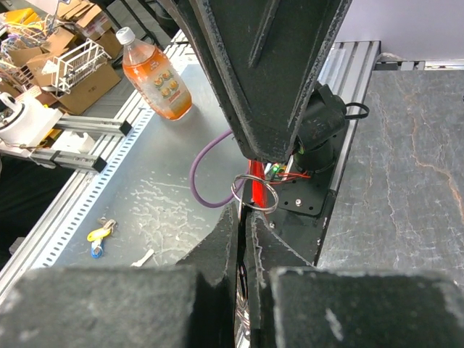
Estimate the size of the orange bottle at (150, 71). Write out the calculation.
Real span ~ 20.2 cm
Opposite edges: (118, 30), (184, 114)
Span in pixels = sqrt((184 - 118)**2 + (114 - 30)**2) = 107 px
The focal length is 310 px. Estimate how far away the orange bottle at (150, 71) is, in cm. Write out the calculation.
Distance = focal length * real span / span in pixels = 310 * 20.2 / 107 = 58.5 cm
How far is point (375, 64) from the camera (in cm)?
61.1
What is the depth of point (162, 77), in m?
0.616
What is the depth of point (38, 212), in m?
0.839
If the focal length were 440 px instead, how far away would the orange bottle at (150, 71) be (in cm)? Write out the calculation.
Distance = focal length * real span / span in pixels = 440 * 20.2 / 107 = 83.1 cm
